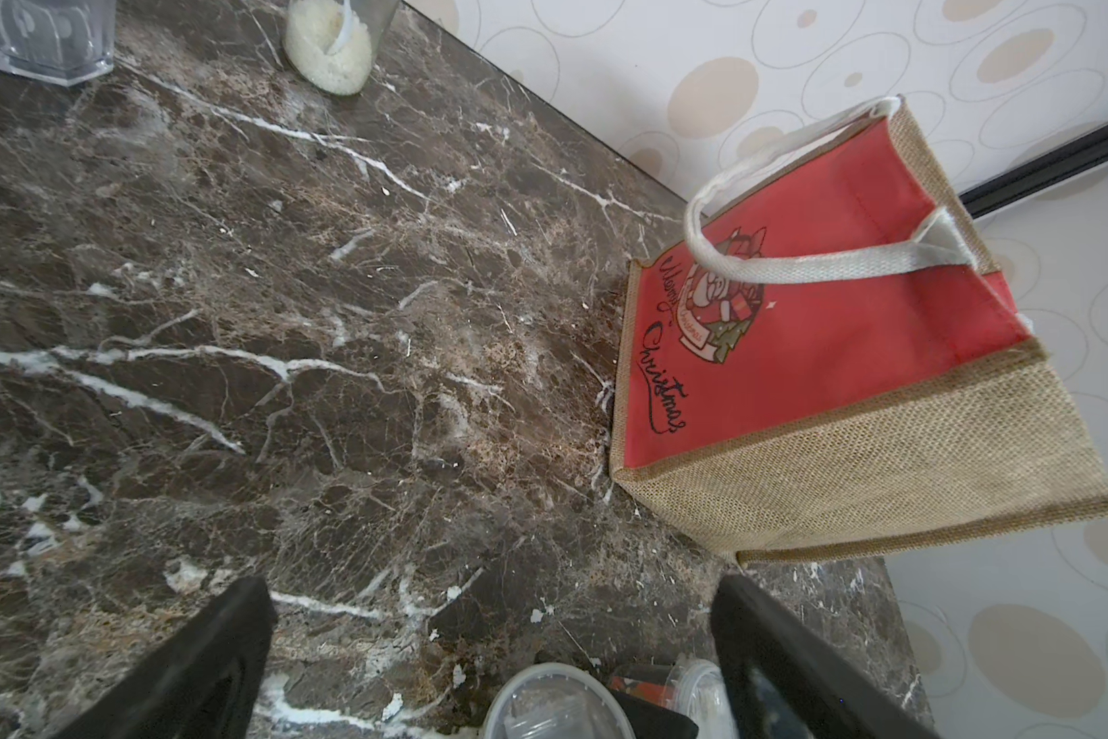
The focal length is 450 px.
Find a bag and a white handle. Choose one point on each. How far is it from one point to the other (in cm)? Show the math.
Bag: at (849, 412), depth ≈ 25.6 cm
White handle: at (934, 246), depth ≈ 23.3 cm
Offset across the image ≈ 8.7 cm
Depth offset = 25.6 - 23.3 = 2.3 cm
Straight-line distance = sqrt(offset across the image^2 + depth offset^2) = sqrt(8.7^2 + 2.3^2) = 9.0 cm
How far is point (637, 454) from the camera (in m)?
0.370
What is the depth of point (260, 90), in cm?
31.3
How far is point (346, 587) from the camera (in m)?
0.238
